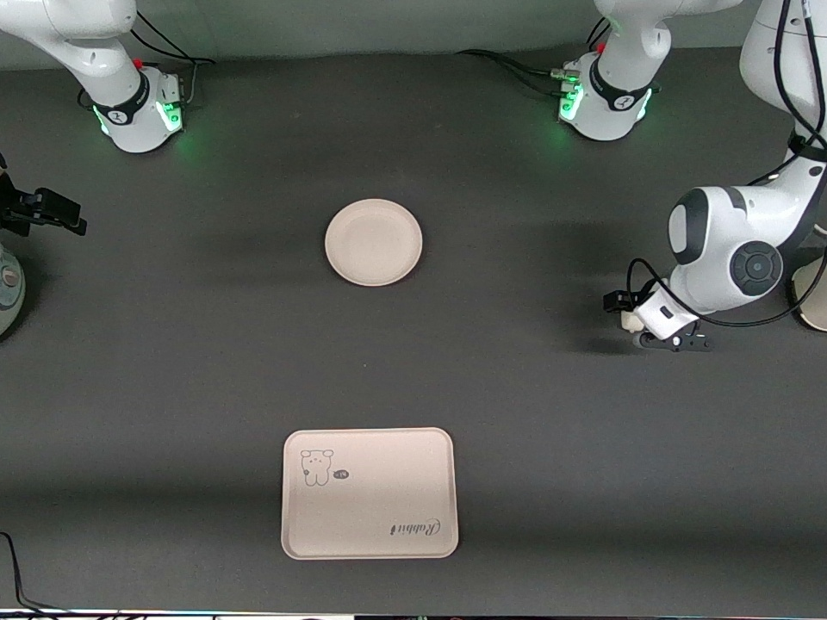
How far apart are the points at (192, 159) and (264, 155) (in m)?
0.16
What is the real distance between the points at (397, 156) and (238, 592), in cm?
90.5
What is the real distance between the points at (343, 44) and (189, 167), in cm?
46.6
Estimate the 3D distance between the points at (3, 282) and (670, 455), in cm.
126.7
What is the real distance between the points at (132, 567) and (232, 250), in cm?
61.8
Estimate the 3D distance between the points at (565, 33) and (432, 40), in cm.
30.5
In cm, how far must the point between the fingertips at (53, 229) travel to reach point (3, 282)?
40.4
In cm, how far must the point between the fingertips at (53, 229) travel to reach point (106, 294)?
40.6
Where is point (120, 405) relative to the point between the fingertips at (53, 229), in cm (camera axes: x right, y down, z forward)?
-3.7, 29.1, 30.2
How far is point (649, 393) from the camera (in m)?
1.03
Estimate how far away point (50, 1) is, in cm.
91.5
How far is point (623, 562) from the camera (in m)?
0.94
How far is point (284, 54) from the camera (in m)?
1.35
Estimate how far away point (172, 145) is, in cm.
127.2
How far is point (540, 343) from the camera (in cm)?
107.2
